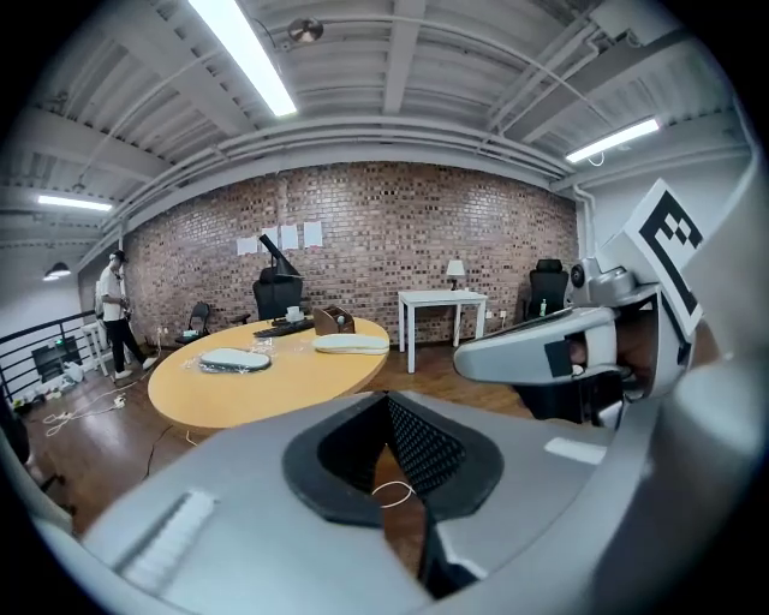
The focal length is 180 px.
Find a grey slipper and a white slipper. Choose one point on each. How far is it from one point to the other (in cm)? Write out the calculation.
Grey slipper: pixel (237, 359), depth: about 46.9 cm
White slipper: pixel (351, 345), depth: about 60.7 cm
Difference in the image plane: about 35.2 cm
Depth difference = 60.7 - 46.9 = 13.8 cm
Straight-line distance = sqrt(difference in the image plane^2 + depth difference^2) = sqrt(35.2^2 + 13.8^2) = 37.8 cm
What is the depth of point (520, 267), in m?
2.296
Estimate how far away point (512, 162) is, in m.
1.816
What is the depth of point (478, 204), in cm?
209.1
